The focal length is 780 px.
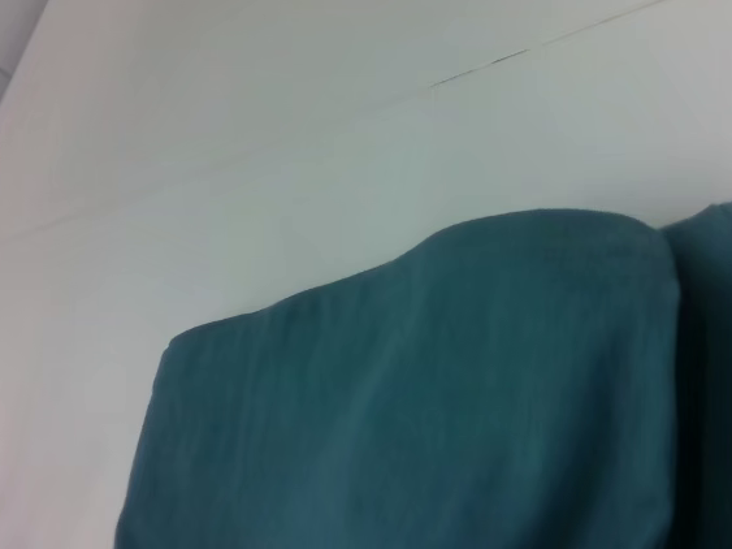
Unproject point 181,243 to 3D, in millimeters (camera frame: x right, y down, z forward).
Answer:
(-103, -17, 443)

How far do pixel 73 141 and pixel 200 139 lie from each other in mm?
187

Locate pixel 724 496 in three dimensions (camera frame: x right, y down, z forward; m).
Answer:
(0.086, 0.053, 0.187)

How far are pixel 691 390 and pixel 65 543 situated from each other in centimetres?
30.5

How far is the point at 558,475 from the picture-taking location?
18.8 centimetres

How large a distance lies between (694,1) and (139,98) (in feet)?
1.337

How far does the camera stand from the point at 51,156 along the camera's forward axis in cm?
64.1

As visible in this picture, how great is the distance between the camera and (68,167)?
0.607 meters

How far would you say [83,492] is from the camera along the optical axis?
39.0 centimetres

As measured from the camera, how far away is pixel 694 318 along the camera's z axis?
20.5 centimetres

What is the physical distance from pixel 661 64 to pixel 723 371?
13.3 cm

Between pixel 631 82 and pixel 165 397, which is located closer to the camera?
pixel 631 82

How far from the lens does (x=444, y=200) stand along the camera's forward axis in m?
0.322

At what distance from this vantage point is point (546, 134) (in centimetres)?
30.3

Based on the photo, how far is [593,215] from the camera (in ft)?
0.730

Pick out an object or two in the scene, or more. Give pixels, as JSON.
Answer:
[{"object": "blue shirt", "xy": [428, 422]}]

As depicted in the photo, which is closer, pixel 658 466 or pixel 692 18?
pixel 658 466

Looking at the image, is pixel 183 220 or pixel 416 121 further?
pixel 183 220
